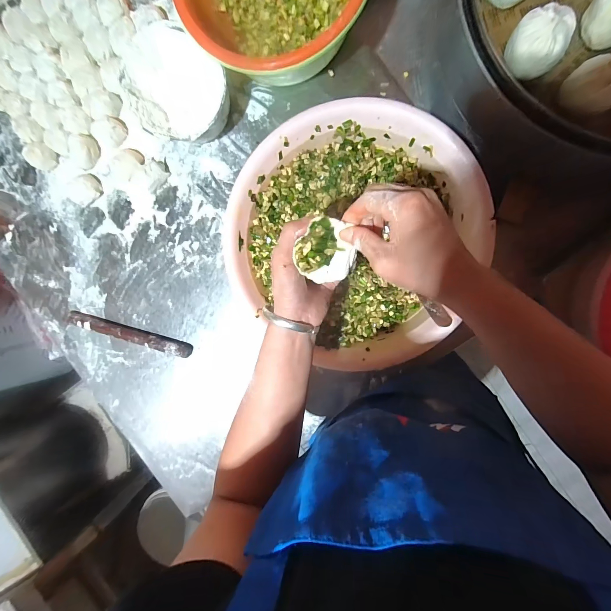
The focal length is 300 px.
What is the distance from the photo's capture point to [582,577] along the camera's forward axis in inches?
5.76

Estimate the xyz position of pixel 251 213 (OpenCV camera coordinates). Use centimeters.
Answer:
(-7.8, -13.4, 43.8)

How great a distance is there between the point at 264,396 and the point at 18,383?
117.9 cm

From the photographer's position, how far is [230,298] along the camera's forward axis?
1.871 ft

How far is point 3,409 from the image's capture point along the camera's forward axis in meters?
0.982

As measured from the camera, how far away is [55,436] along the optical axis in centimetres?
102.5

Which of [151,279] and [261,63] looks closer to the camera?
[261,63]

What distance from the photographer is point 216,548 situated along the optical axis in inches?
9.13

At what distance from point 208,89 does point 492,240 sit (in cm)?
45.7

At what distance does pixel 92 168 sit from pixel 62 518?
1.156 metres

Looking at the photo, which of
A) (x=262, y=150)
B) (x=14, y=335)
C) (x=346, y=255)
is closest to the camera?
(x=346, y=255)

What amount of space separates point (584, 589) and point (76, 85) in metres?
0.839

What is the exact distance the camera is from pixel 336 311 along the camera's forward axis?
1.416ft

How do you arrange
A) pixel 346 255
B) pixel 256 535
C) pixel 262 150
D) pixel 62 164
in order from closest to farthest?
pixel 256 535, pixel 346 255, pixel 262 150, pixel 62 164

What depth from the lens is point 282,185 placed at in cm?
43.4

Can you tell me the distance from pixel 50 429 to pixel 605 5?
5.151ft

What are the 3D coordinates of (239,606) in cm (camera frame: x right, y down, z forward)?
(-3.6, 16.3, 16.2)

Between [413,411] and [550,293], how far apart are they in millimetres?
327

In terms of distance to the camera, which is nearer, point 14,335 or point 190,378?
point 190,378

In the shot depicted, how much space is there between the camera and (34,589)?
763 mm

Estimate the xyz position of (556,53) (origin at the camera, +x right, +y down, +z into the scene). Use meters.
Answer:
(0.286, -0.287, 0.342)

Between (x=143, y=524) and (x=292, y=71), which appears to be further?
(x=143, y=524)

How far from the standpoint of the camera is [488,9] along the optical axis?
1.259 feet
